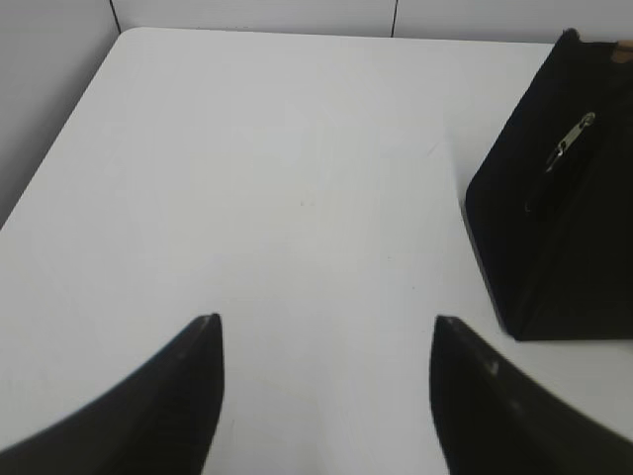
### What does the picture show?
A mostly bare white surface with a black fabric item at the right edge and two dark, blurry gripper fingers at the bottom.

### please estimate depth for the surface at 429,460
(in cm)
30.3

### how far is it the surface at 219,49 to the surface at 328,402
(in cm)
47.4

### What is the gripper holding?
Nothing.

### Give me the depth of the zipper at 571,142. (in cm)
29.6

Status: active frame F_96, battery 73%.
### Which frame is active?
The active frame is F_96.

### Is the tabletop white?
Yes, it's white.

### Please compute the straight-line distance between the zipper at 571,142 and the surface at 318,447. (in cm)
24.3

